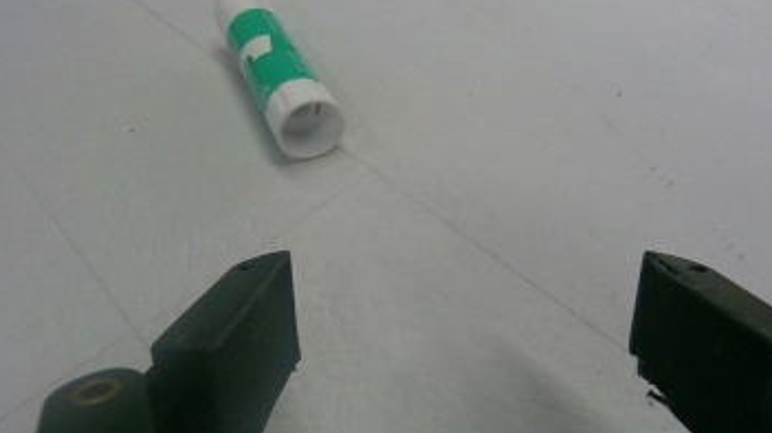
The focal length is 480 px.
Q: Please work out how wide the white cap seen at x=304, y=113 is. Answer in a sentence.
A: Edge to edge, the white cap seen at x=304, y=113 spans 2.3 cm.
Q: I'd like the distance from the camera to the white cap seen at x=304, y=113. Answer in a sentence.
A: In camera coordinates, the white cap seen at x=304, y=113 has a depth of 16.3 cm.
